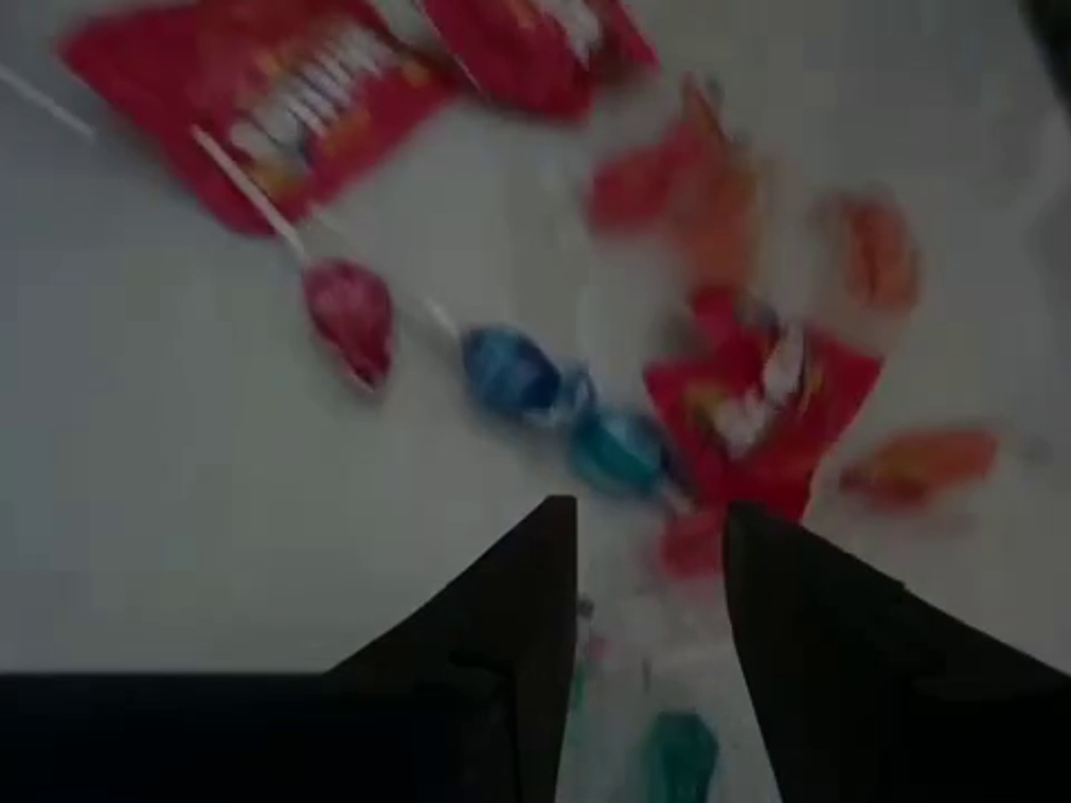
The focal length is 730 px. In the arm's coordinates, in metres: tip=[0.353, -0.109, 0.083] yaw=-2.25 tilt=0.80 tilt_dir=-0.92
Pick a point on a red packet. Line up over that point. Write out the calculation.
Red packet: pixel (284, 74)
Spot straight below the gripper: (560, 612)
Error right in the picture ≈ -0.085 m
Error up in the picture ≈ 0.141 m
Picture right, in the arm's axes = (cos(yaw), sin(yaw)) = (cos(-2.25), sin(-2.25)) = (-0.628, -0.778)
Picture up, in the arm's axes = (-sin(yaw), cos(yaw)) = (0.778, -0.628)
Move = error right · picture right + error up · picture up = -0.085 · (-0.628, -0.778) + 0.141 · (0.778, -0.628) = (0.163, -0.022) m
Target = tip + move = (0.353, -0.109) + (0.163, -0.022) = (0.516, -0.131) m
Distance to move = √(0.163² + (-0.022)²) = 0.164 m
Lined up to begin with (within 0.02 m)? 0.164 ≥ 0.02, so no
